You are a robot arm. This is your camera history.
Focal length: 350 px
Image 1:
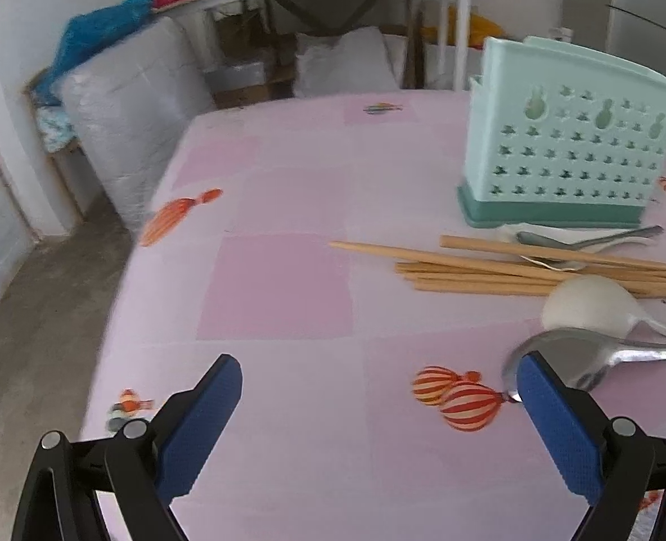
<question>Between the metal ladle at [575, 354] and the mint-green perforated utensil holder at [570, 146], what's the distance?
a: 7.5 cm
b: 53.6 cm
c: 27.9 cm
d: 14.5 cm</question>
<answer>d</answer>
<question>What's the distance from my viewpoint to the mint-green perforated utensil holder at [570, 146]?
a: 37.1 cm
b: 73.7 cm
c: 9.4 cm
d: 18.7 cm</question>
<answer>d</answer>
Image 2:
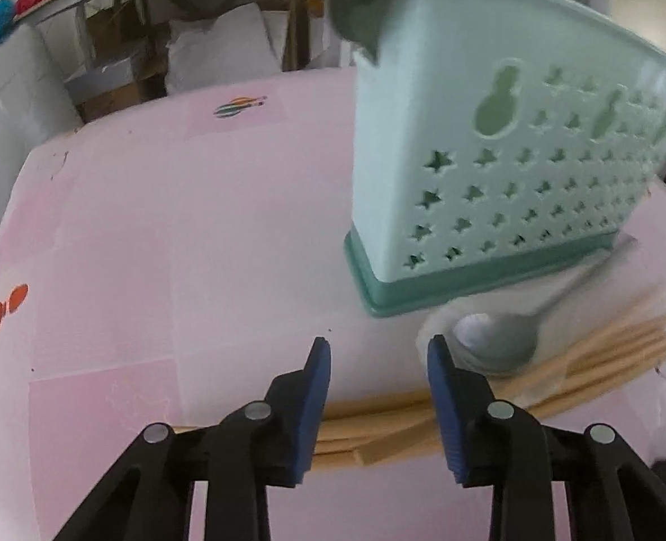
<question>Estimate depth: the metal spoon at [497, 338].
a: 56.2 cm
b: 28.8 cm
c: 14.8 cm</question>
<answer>c</answer>
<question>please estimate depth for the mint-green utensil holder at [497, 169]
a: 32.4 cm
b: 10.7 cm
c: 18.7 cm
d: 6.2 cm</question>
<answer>b</answer>
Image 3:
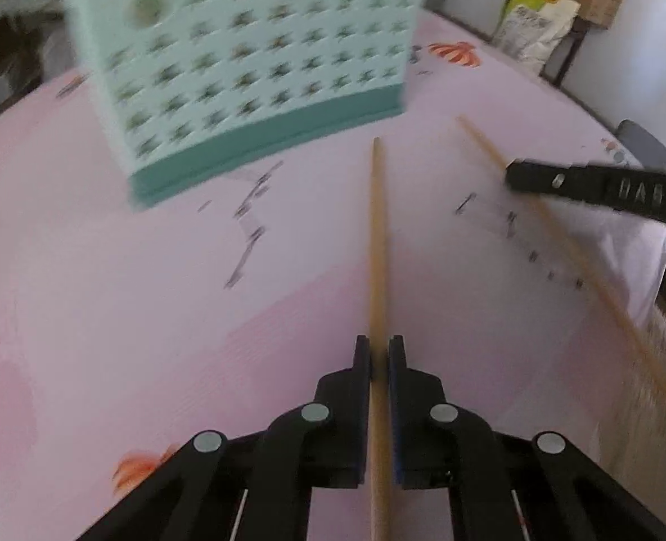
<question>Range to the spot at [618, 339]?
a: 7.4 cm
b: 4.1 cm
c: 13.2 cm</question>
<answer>c</answer>
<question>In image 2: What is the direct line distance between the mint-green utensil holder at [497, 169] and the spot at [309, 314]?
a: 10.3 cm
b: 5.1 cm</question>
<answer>a</answer>
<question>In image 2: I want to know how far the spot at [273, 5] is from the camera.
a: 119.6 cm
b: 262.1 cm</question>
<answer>a</answer>
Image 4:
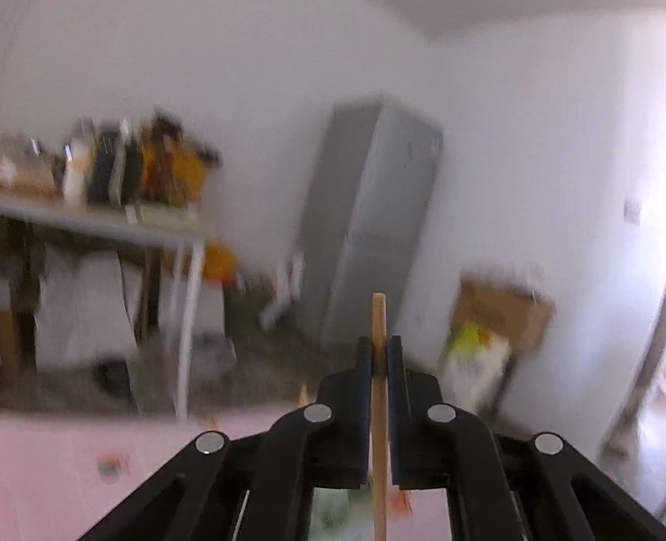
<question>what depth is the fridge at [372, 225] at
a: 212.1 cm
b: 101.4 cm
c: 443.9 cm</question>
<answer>a</answer>
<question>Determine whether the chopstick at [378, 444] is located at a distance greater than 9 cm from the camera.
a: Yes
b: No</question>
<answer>a</answer>
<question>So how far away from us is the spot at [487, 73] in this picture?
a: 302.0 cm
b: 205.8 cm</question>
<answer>b</answer>
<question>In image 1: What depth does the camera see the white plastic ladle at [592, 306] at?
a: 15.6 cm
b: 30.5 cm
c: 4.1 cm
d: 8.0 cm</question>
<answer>a</answer>
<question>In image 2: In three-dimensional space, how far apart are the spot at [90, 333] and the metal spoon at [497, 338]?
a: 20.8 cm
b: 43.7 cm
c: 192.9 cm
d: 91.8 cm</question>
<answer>a</answer>
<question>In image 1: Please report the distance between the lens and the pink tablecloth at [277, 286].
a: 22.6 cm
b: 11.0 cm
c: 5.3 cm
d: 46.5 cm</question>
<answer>a</answer>
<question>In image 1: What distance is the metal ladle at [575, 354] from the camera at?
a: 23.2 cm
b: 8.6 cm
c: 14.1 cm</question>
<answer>c</answer>
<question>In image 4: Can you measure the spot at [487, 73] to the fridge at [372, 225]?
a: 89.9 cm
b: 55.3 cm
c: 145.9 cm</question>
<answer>c</answer>
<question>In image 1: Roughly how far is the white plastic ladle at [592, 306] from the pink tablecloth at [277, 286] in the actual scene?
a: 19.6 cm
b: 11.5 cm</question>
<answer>a</answer>
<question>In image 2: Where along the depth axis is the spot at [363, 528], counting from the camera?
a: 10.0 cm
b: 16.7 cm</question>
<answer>a</answer>
